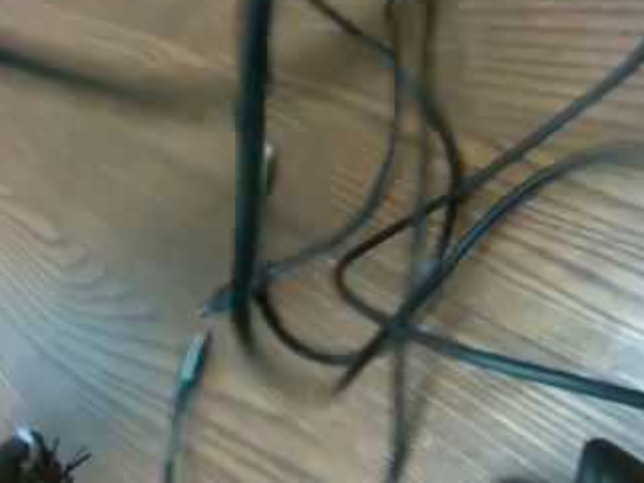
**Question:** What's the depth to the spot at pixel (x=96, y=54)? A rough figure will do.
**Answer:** approx. 51 centimeters

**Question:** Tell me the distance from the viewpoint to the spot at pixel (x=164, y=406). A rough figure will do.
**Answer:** approx. 38 centimeters

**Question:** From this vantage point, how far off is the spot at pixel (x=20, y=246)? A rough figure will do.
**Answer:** approx. 52 centimeters

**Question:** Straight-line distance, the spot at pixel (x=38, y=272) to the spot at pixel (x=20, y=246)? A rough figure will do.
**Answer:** approx. 4 centimeters

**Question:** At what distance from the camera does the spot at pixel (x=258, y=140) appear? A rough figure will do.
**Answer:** approx. 38 centimeters

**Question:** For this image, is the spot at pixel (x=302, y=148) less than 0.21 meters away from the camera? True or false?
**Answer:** false

